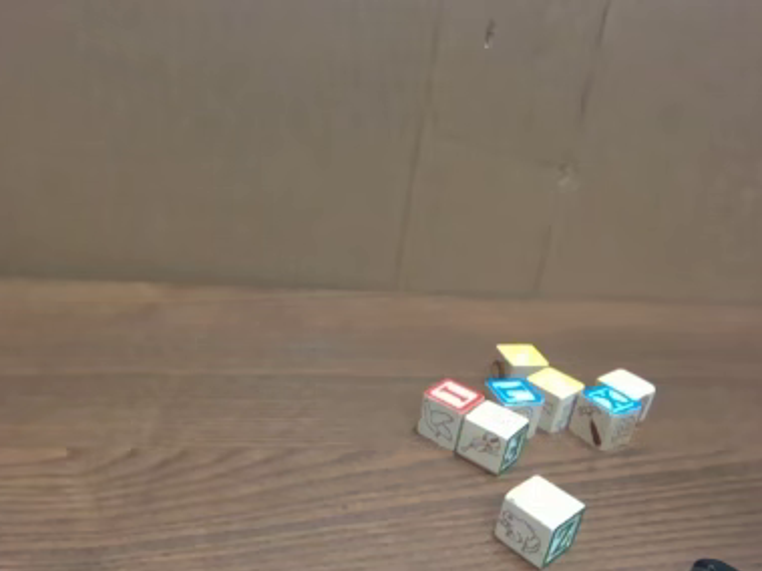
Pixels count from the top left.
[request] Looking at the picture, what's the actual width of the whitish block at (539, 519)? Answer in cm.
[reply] about 4.1cm
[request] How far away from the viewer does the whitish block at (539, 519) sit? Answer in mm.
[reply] about 327mm
